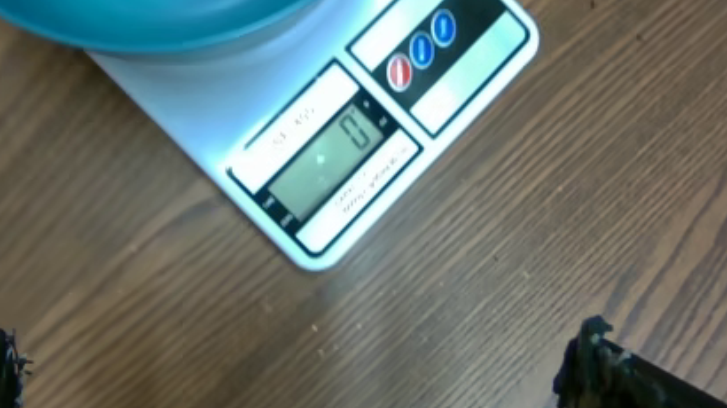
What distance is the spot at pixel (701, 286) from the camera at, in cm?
Close to 28.2 cm.
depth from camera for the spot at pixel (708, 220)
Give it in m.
Roughly 0.285 m.
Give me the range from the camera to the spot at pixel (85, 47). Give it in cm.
Looks like 15.3 cm.
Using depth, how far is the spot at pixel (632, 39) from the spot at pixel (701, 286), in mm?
Straight line: 119 mm.
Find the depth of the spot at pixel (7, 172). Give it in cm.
About 24.3 cm from the camera.
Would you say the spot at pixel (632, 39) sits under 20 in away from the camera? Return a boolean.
true
